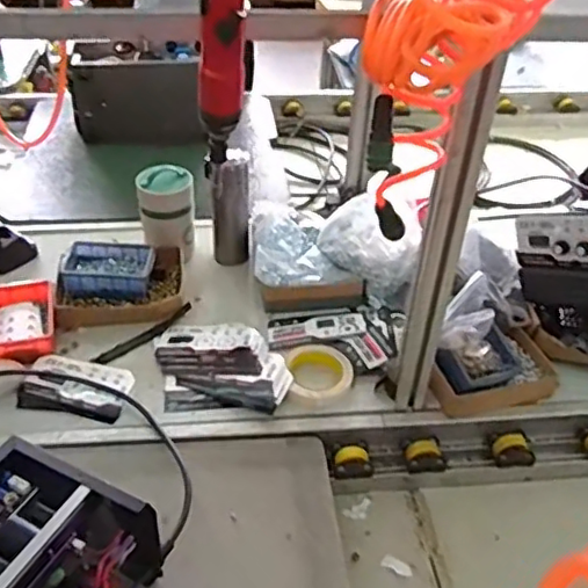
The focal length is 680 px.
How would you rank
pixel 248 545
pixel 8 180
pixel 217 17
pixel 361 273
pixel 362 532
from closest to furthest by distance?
pixel 217 17 < pixel 248 545 < pixel 362 532 < pixel 361 273 < pixel 8 180

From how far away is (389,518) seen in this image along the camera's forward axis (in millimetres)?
937

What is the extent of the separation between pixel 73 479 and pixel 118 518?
6.8 centimetres

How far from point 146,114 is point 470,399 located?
0.96 metres

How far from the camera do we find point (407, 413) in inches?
38.39

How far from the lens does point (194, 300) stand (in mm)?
1136

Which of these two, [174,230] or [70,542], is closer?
[70,542]

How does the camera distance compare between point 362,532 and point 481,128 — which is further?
point 362,532

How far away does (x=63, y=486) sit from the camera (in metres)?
0.72

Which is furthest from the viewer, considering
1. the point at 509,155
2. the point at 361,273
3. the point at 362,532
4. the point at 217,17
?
the point at 509,155

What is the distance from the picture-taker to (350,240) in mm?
1107

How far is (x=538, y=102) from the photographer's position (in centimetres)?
191.6

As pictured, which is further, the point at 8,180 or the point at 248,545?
the point at 8,180

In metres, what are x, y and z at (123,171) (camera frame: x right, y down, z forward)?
(-0.358, -0.258, 1.423)

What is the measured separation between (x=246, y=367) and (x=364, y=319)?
0.710 ft

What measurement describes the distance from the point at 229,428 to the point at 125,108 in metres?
0.88

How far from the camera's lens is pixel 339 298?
1.14 m

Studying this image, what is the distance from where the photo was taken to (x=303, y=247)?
1.17 meters

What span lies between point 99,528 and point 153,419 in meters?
0.24

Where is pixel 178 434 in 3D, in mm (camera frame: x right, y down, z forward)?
(-159, 192, 931)

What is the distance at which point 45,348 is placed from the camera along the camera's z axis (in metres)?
0.99

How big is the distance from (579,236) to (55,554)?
0.79 metres

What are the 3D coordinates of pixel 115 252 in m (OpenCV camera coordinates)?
(-0.303, -0.070, 1.148)
